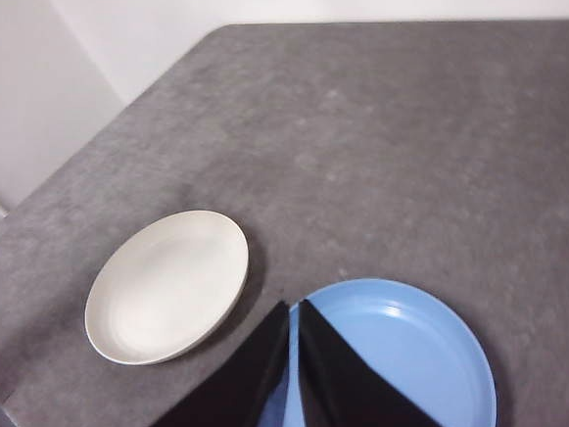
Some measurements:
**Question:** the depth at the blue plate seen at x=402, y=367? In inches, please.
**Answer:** Around 15 in.

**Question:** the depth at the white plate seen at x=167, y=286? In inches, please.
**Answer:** Around 21 in.

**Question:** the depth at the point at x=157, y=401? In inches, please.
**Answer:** Around 17 in.

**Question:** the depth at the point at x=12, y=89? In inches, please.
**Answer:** Around 49 in.

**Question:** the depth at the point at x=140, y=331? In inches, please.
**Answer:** Around 19 in.

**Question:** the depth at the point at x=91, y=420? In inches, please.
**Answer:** Around 18 in.

